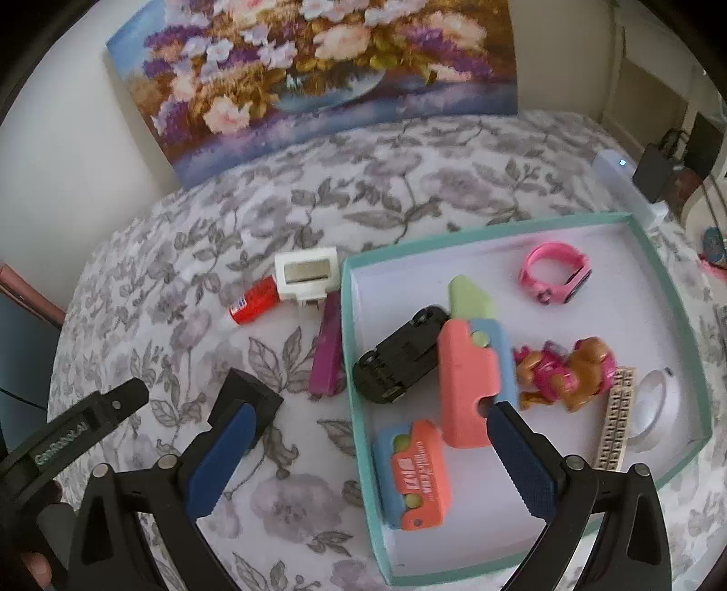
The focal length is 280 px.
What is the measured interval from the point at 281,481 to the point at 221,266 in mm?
235

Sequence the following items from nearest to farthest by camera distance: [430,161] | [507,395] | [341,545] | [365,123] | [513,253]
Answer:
[507,395], [341,545], [513,253], [430,161], [365,123]

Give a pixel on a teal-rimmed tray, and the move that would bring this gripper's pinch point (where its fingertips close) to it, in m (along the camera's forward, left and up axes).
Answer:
(352, 346), offset (0.059, 0.012, 0.019)

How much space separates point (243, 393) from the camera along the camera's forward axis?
0.608 ft

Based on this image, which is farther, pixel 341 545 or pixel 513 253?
pixel 513 253

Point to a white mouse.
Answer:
(654, 409)

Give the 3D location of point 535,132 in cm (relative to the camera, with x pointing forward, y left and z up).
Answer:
(28.0, -23.9, 26.9)

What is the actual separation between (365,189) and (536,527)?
34.4cm

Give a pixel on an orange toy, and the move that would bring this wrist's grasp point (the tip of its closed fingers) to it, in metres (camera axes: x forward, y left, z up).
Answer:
(414, 473), offset (0.015, -0.025, -0.053)

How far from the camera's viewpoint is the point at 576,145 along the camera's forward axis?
10.12 inches

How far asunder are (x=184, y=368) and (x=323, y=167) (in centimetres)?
28.7

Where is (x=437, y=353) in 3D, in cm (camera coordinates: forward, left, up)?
(16.9, -4.2, -2.0)

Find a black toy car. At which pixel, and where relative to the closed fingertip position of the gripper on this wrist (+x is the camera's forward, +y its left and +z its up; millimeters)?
(400, 355), offset (44, -19, 14)

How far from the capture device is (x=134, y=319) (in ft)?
0.965

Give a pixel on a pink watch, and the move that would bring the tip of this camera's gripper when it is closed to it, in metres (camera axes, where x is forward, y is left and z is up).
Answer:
(555, 277), offset (0.062, -0.152, 0.071)

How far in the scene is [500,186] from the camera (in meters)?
0.246

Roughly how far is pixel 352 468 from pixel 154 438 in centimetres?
22.3

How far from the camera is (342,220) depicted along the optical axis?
0.267 meters

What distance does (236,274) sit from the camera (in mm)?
271

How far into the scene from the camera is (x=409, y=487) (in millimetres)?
141

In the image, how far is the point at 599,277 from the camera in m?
0.182

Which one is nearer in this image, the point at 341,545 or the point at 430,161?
the point at 341,545

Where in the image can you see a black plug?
[636,182]
